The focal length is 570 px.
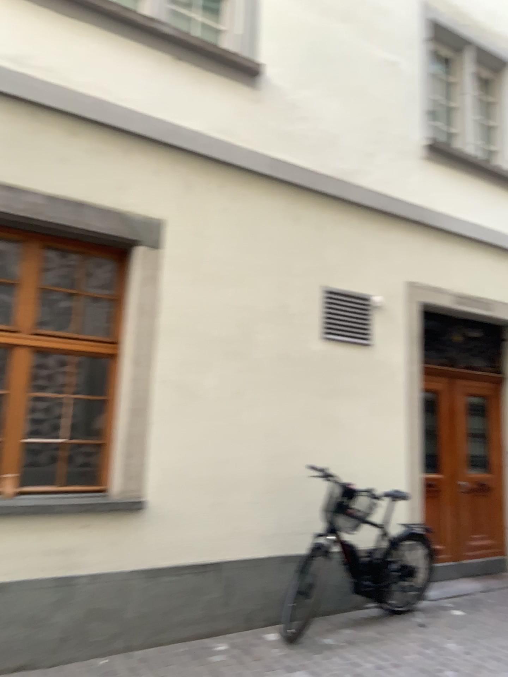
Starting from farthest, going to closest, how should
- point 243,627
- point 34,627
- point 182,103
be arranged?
1. point 182,103
2. point 243,627
3. point 34,627

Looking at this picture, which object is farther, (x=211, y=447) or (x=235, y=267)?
(x=235, y=267)

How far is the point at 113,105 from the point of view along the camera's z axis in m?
4.23

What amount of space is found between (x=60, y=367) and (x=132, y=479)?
949 mm

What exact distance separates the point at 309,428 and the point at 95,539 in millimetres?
1963

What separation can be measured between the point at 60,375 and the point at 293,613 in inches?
102

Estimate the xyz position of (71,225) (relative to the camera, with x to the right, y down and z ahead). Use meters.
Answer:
(-1.31, -0.79, 4.06)

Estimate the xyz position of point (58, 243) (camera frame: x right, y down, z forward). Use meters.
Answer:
(-1.50, -0.71, 4.37)

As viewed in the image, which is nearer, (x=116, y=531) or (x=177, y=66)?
(x=116, y=531)

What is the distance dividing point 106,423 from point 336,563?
2131 millimetres

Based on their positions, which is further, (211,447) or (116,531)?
(211,447)

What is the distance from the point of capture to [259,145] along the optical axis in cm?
488

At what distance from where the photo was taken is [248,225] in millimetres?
4855

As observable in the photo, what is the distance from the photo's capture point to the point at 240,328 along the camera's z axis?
469cm

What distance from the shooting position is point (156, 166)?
4449 mm

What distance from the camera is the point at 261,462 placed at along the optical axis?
4.65 meters

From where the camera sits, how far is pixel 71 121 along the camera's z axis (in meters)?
4.11

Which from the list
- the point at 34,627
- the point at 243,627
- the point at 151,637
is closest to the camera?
the point at 34,627

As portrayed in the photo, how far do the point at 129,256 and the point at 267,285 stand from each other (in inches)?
47.1

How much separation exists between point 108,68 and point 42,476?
9.95 ft

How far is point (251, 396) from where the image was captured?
4664 millimetres

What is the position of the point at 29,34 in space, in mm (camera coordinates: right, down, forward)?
(-1585, -2120, 4008)

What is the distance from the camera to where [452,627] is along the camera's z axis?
448cm
